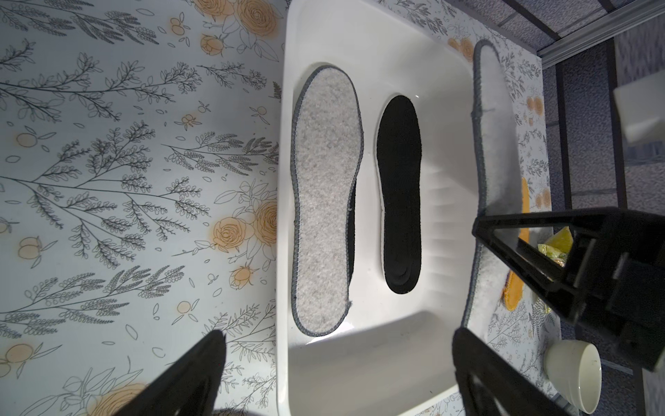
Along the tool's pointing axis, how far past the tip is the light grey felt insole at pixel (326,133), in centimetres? 18.5 centimetres
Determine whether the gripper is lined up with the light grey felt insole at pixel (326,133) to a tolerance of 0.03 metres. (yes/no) no
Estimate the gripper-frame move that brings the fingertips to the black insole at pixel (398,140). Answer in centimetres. right: 8.0 centimetres, up: 2.3 centimetres and forward: 23.9 centimetres
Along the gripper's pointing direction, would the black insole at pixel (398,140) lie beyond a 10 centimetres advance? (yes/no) yes
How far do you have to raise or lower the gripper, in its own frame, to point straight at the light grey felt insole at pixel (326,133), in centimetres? up: 4.2 centimetres
